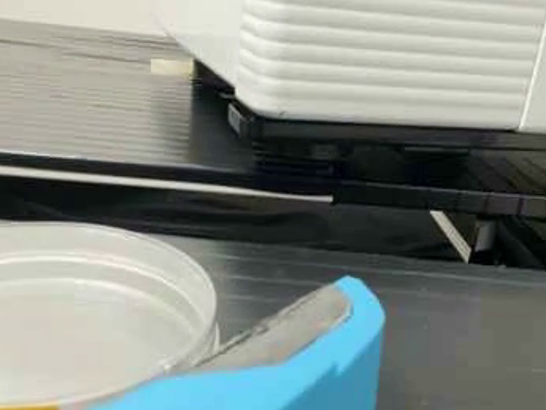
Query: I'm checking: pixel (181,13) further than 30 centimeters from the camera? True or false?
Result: True
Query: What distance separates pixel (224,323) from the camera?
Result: Approximately 0.201 meters
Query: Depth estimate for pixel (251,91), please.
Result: Approximately 0.297 meters
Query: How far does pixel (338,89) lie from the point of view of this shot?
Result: Approximately 0.292 meters
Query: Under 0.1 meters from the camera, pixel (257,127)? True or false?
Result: False
